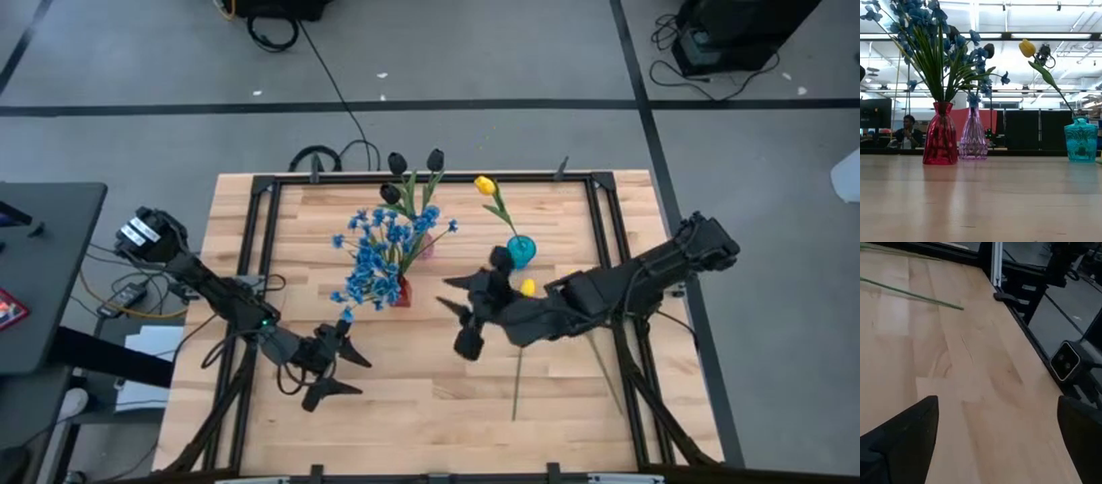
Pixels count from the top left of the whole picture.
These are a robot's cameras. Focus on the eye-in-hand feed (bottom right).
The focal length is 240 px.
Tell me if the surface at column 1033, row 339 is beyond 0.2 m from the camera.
Yes.
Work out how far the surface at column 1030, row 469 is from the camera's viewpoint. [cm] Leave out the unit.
22.2
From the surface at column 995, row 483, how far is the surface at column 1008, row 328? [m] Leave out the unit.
0.279
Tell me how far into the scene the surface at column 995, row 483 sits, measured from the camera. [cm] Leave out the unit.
20.2
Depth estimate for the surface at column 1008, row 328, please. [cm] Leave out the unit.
42.5
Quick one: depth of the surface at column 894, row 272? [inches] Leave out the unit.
18.1
